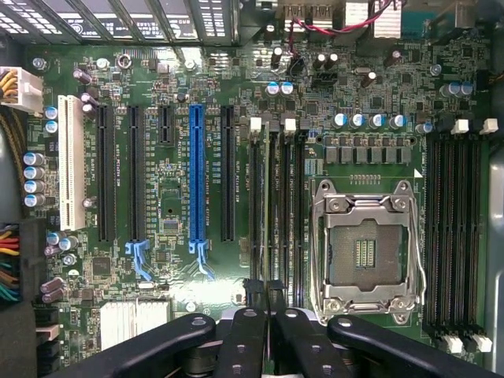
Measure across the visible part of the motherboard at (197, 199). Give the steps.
Physical size ≈ 31.7 cm
Edge pixels: (25, 201), (483, 198)
Size in pixels = √((483 − 25)² + (201 − 198)²) = 458 px
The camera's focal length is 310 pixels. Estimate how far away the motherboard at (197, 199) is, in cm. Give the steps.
Distance = focal length × physical size / size in pixels = 310 × 31.7 / 458 = 21.5 cm
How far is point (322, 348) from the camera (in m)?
0.09
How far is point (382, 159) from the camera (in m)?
0.21
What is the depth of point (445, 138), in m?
0.21
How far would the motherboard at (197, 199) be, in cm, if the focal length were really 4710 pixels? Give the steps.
Distance = focal length × physical size / size in pixels = 4710 × 31.7 / 458 = 326.0 cm
